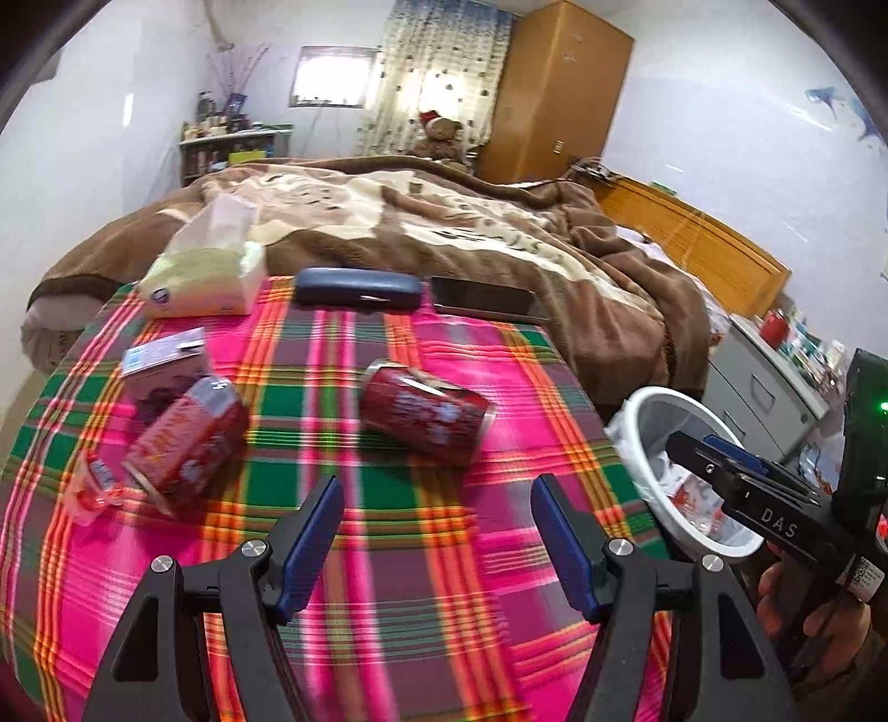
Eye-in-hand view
If a lamp at the camera lit two equally pale objects, which would get more light, the tissue pack or the phone? Answer: The tissue pack.
If the robot grabbed the phone when it meant to grab the tissue pack, did it err to the right or left? Answer: Right.
Would it be a mistake to describe the phone as being to the left of the tissue pack in this photo? Answer: Yes.
